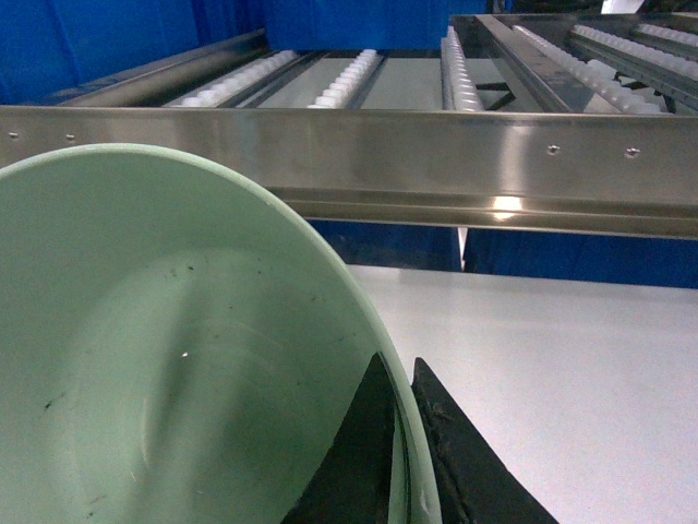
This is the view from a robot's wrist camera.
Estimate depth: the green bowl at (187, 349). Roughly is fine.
12 centimetres
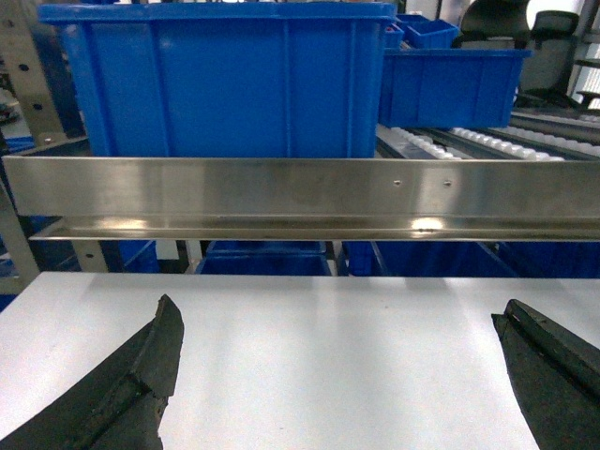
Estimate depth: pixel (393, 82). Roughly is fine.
88 centimetres
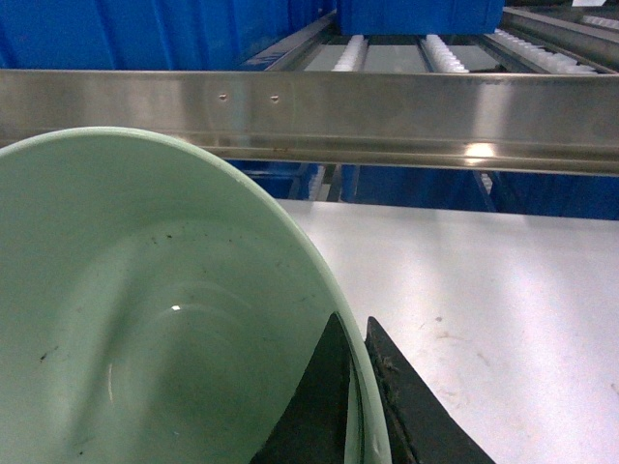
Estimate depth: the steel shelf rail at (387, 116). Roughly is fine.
41 centimetres
